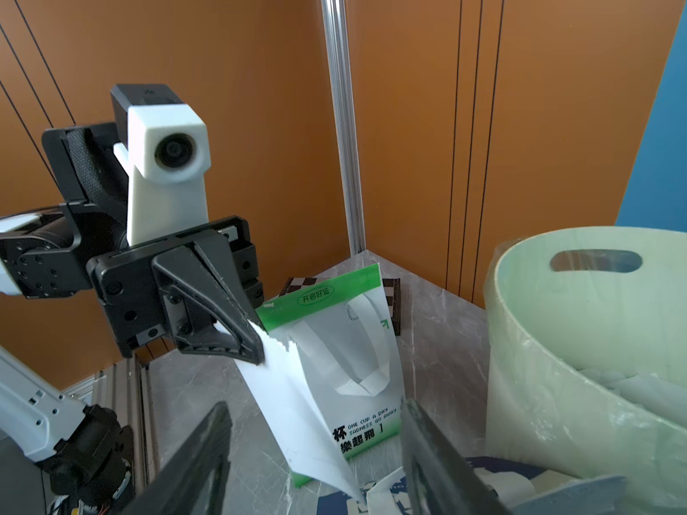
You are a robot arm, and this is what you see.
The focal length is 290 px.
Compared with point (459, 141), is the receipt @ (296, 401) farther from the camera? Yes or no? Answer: No
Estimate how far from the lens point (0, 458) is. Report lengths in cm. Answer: Roughly 49.3 centimetres from the viewpoint.
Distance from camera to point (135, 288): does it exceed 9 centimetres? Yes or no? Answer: Yes
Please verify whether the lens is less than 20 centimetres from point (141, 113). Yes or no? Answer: Yes
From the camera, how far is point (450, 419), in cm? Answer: It's about 50.1 centimetres away.
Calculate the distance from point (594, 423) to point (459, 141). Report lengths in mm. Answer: Straight line: 534 millimetres.
